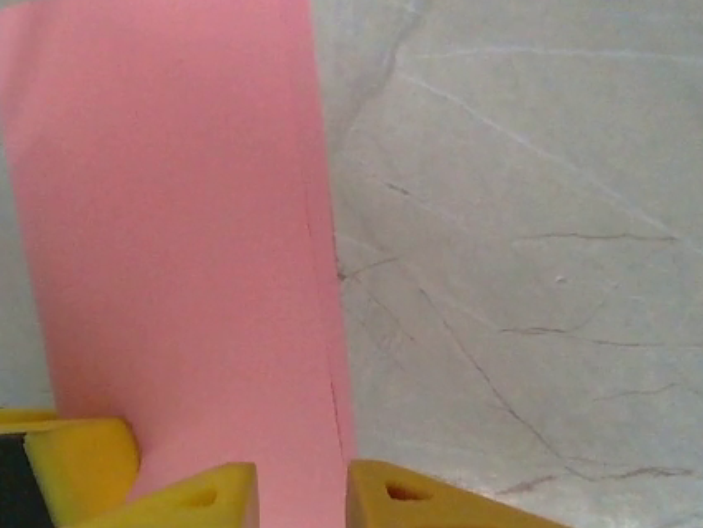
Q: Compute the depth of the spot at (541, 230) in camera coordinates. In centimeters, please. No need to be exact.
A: Approx. 11 centimeters.
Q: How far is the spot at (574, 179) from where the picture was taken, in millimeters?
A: Approx. 110 millimeters.
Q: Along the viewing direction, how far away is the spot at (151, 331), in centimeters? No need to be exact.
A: Approx. 17 centimeters.
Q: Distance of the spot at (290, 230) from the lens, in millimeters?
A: Approx. 142 millimeters.
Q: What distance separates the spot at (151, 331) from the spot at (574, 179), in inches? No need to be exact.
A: Approx. 5 inches.
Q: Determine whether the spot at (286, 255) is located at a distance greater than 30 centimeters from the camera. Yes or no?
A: No.
